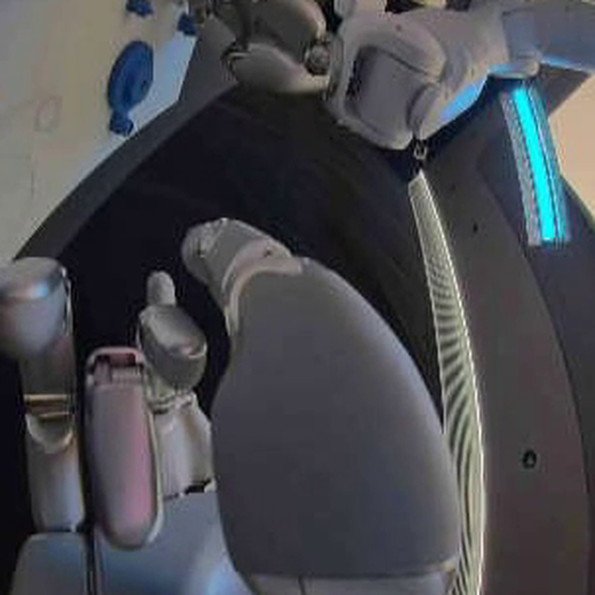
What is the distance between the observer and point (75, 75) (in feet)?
0.417

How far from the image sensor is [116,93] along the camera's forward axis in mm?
179

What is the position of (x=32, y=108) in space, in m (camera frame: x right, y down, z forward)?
(-0.164, -0.112, 0.100)

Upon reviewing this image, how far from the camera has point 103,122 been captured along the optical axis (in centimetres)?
19.6

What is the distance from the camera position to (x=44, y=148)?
12.9cm

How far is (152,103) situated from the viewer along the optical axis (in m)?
0.277

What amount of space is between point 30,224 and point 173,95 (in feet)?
0.876

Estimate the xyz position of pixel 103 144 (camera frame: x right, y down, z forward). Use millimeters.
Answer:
(-198, -142, 217)

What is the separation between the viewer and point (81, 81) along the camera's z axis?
0.448 feet

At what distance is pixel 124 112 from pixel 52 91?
3.97 inches

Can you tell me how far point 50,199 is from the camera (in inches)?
6.50

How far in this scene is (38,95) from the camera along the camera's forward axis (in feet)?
0.329

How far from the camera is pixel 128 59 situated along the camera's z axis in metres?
0.169

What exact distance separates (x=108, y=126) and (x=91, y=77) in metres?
0.071

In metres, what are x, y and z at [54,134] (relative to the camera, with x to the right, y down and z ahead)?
(-0.180, -0.113, 0.135)
